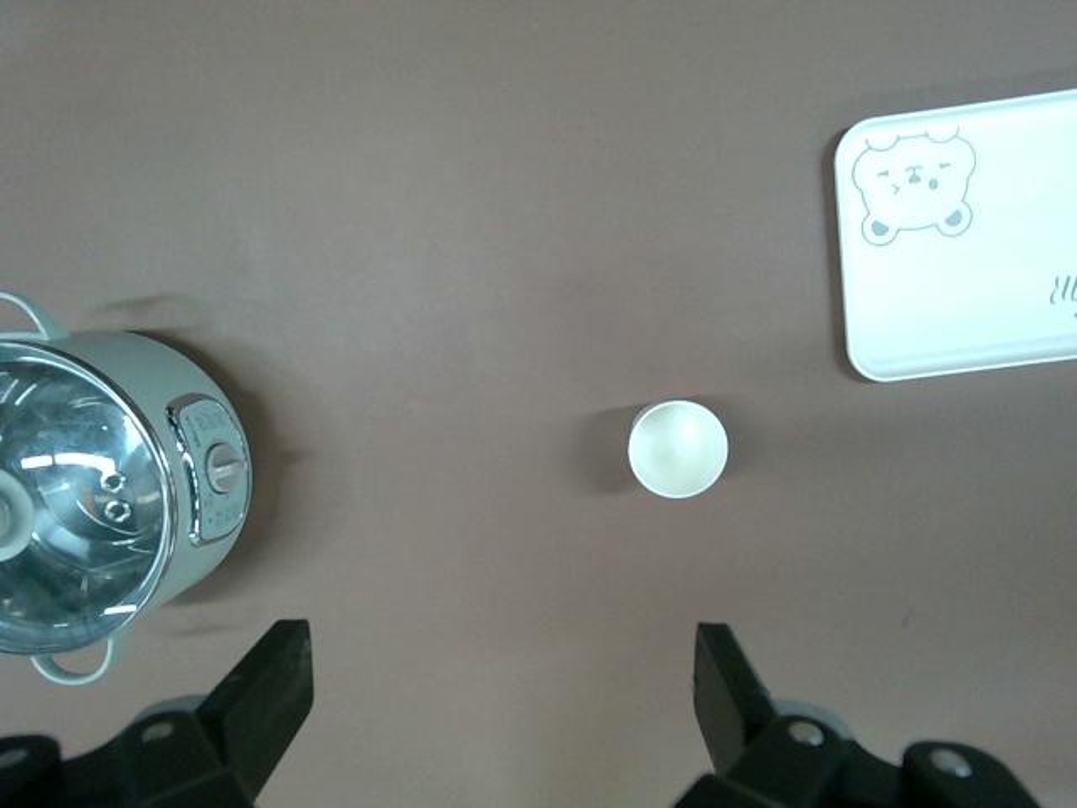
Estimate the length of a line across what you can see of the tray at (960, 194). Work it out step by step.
True size ≈ 22.2 cm
Edge pixels: (953, 108), (972, 370)
Size in pixels = sqrt((972 - 953)^2 + (370 - 108)^2) = 263 px
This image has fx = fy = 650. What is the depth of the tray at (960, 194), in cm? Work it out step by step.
Depth = focal length * true size / size in pixels = 650 * 22.2 / 263 = 54.9 cm
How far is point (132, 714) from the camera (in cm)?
65.1
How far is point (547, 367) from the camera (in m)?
0.587
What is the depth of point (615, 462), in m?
0.596
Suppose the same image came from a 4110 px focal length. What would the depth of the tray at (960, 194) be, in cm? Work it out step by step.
Depth = focal length * true size / size in pixels = 4110 * 22.2 / 263 = 346.9 cm
